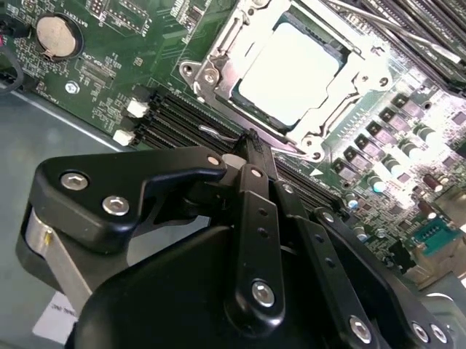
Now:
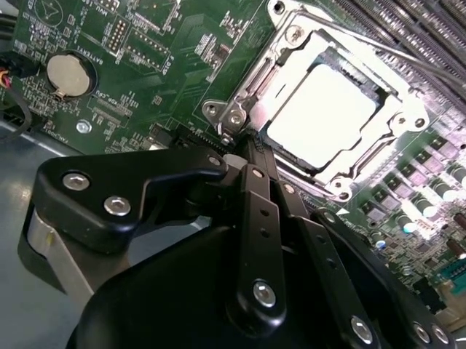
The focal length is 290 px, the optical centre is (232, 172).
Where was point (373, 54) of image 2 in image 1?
[335, 14]
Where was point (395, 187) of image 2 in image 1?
[363, 146]
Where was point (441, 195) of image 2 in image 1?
[408, 155]
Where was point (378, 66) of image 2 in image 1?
[341, 25]
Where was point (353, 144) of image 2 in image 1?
[321, 102]
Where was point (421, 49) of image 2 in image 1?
[380, 9]
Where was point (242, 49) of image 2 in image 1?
[214, 11]
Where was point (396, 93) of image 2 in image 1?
[359, 52]
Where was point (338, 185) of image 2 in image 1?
[309, 143]
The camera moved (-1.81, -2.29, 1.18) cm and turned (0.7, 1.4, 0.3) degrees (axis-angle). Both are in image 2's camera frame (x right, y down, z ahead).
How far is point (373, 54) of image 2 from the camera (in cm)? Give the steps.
In image 1: (335, 14)
Lens distortion: small
Corrected for the turn = (335, 14) rotated by (-0.7, -1.4, -0.3) degrees = (326, 19)
Parallax in x = 326 − 373 = -47 px
Pixels from centre = 326 − 232 = 94 px
Depth = (focal length × move right − pixels from centre × move ahead) / parallax = (290 × (-1.81) − 94 × 1.18) / (-47) = (-524.9 − 110.92) / (-47) = -635.82 / (-47) = 13.5 cm
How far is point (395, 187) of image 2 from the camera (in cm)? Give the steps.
In image 1: (363, 146)
Lens distortion: small
Corrected for the turn = (363, 146) rotated by (-0.7, -1.4, -0.3) degrees = (354, 149)
Parallax in x = 354 − 395 = -41 px
Pixels from centre = 354 − 232 = 122 px
Depth = (focal length × move right − pixels from centre × move ahead) / parallax = (290 × (-1.81) − 122 × 1.18) / (-41) = (-524.9 − 143.96) / (-41) = -668.86 / (-41) = 16.3 cm
